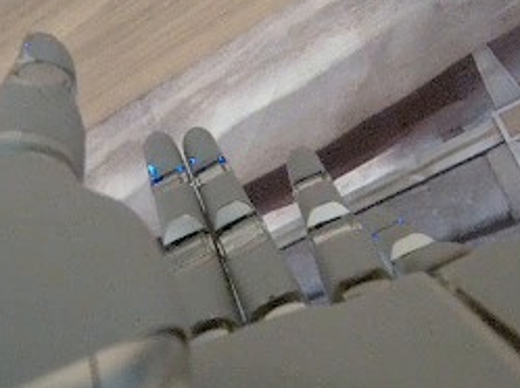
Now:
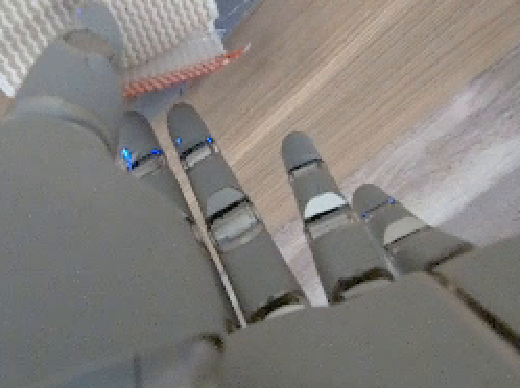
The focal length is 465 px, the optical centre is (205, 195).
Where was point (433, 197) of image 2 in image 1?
[286, 71]
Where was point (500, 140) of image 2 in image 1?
[342, 31]
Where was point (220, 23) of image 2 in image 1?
out of view
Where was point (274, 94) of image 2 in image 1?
out of view
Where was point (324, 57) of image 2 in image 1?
out of view
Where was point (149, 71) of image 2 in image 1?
out of view
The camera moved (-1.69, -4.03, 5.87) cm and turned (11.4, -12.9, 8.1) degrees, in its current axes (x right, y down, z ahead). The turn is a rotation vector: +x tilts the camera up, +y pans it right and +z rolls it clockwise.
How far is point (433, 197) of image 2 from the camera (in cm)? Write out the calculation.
Same point in image 1: (286, 71)
Lens distortion: small, but non-square pixels can throw off triangulation
Depth by eye ~ 38.0 cm
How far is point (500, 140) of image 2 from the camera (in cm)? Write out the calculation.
Same point in image 1: (342, 31)
Lens distortion: small, but non-square pixels can throw off triangulation
Depth by eye ~ 35.1 cm
